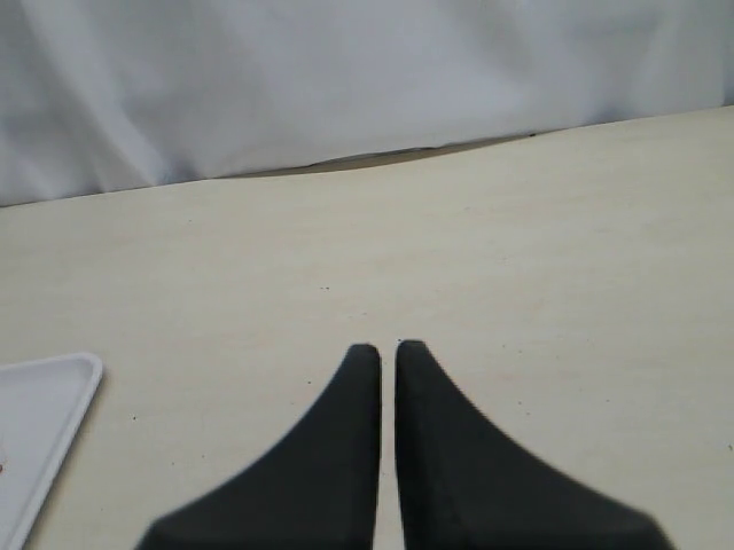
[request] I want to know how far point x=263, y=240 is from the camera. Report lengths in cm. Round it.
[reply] 56 centimetres.
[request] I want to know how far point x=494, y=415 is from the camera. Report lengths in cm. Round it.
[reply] 34 centimetres.
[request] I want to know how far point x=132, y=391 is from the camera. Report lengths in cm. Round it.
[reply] 41 centimetres.
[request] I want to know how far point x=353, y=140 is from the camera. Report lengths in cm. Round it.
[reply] 64 centimetres.
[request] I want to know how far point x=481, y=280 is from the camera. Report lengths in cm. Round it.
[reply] 45 centimetres.
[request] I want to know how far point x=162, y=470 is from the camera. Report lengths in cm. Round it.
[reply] 35 centimetres.
